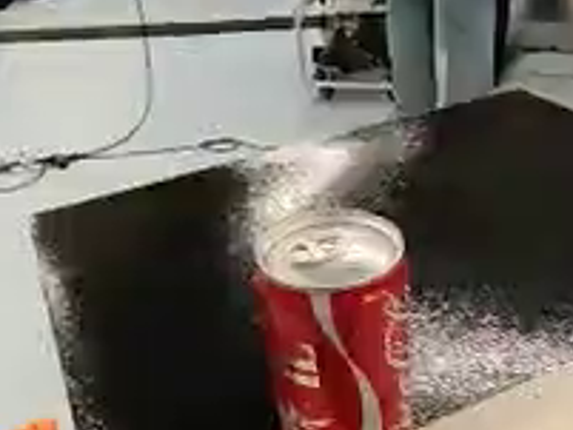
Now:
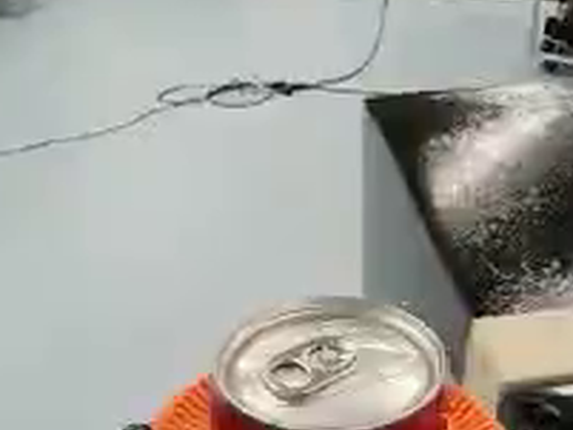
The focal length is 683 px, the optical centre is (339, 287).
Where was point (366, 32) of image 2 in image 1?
[138, 87]
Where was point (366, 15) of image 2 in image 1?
[135, 69]
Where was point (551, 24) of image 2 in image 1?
[317, 53]
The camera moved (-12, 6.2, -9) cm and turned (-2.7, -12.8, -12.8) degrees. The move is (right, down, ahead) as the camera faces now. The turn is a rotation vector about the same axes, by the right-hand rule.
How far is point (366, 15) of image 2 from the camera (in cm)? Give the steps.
Same point in image 1: (135, 69)
Lens distortion: small
Without the rotation = (135, 69) rotated by (2.7, 12.8, 12.8) degrees = (345, 18)
Parallax in x = 345 - 366 = -21 px
Pixels from centre = 345 - 339 = 6 px
Depth = (focal length × move right - pixels from centre × move ahead) / parallax = (683 × (-12) - 6 × (-9)) / (-21) = (-8196 - (-54)) / (-21) = -8142 / (-21) = 387.7 cm
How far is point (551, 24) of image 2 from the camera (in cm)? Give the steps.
Same point in image 1: (317, 53)
Lens distortion: small
Without the rotation = (317, 53) rotated by (2.7, 12.8, 12.8) degrees = (530, 28)
Parallax in x = 530 - 551 = -21 px
Pixels from centre = 530 - 339 = 191 px
Depth = (focal length × move right - pixels from centre × move ahead) / parallax = (683 × (-12) - 191 × (-9)) / (-21) = (-8196 - (-1719)) / (-21) = -6477 / (-21) = 308.4 cm
